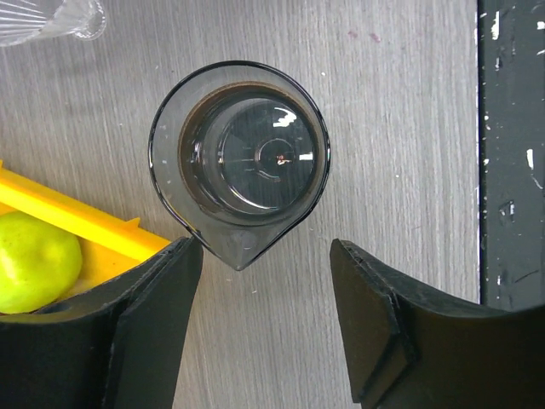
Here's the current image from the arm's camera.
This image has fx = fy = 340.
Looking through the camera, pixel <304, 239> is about 26.2 cm away.
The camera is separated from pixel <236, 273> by 27.2 cm.
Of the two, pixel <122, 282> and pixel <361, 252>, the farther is pixel <361, 252>.
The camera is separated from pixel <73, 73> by 26.3 cm.
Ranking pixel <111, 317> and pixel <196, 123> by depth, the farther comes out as pixel <196, 123>.
